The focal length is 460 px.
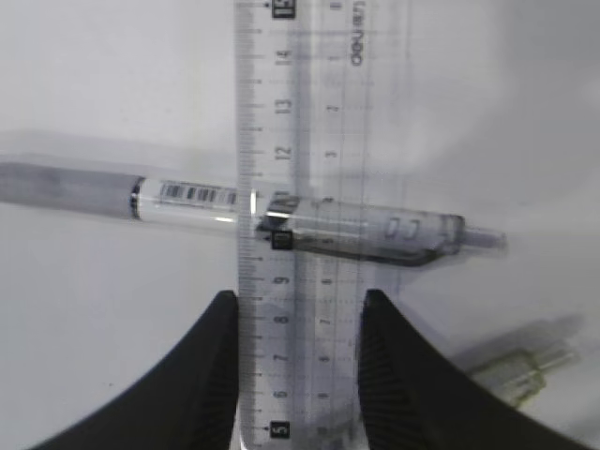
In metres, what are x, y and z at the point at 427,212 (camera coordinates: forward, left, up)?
(0.123, -0.034, -0.001)

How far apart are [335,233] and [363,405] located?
0.041 m

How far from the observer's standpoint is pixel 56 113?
0.410 ft

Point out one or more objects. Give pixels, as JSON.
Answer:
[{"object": "clear ruler", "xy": [300, 141]}]

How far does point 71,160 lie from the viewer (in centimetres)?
12.8

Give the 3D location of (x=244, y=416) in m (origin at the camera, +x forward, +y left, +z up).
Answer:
(0.122, 0.015, -0.055)

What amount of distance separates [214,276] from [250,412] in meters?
0.038

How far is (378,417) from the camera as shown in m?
0.096

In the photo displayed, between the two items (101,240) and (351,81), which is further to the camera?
(101,240)

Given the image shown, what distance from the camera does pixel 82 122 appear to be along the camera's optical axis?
0.125m

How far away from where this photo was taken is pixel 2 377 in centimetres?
14.8

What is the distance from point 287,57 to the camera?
10.8cm

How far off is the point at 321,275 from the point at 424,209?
0.033 metres

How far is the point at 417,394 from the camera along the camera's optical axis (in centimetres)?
7.3

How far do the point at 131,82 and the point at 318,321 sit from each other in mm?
79

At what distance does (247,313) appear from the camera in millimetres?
116
